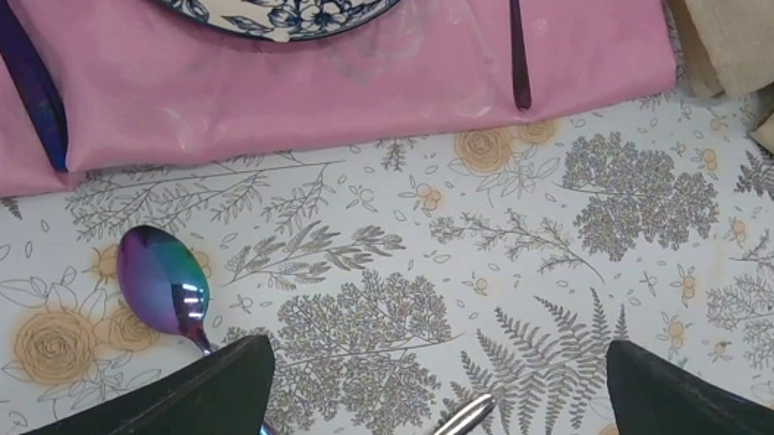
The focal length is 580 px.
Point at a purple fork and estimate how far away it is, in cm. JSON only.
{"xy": [32, 79], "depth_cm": 30.0}
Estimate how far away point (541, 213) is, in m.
0.391
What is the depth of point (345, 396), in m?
0.359
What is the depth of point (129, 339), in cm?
32.5
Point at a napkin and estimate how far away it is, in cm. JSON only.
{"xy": [163, 90], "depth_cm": 31.0}
